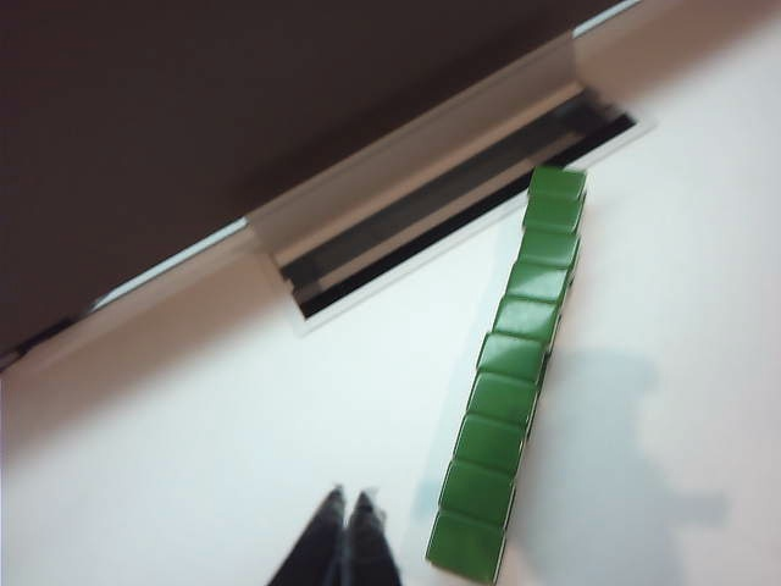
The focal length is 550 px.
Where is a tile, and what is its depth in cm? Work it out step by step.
Pixel: (465, 546)
Edge pixels: (431, 536), (499, 558)
Span in pixels = √((499 − 431)² + (558 − 536)²) = 71 px
Actual span ≈ 4.4 cm
Depth = focal length × actual span / span in pixels = 550 × 4.4 / 71 = 34.1 cm
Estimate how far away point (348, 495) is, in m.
0.424
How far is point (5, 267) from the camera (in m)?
0.459
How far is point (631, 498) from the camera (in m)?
0.379
